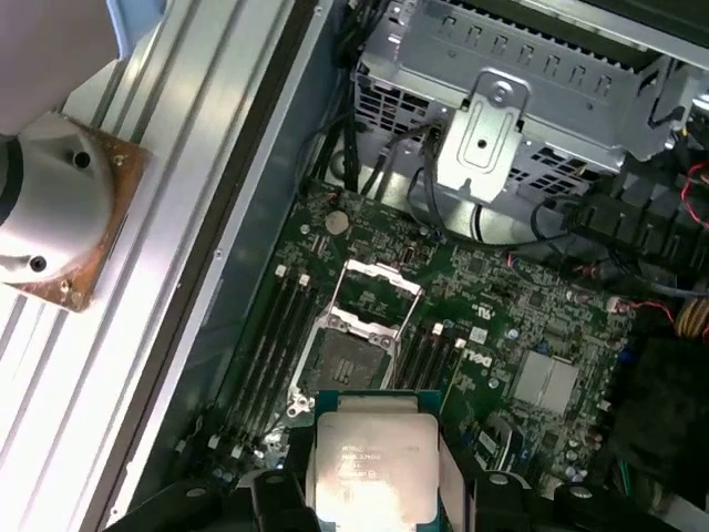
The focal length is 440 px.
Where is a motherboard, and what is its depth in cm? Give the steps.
Location: (370, 304)
Endpoints: (246, 320), (595, 430)
Apparent span = √((595 − 246)² + (430 − 320)²) = 366 px
Real span ≈ 30.6 cm
Depth = focal length × real span / apparent span = 440 × 30.6 / 366 = 36.8 cm
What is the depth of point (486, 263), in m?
0.373
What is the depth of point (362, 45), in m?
0.302
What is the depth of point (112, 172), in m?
0.386
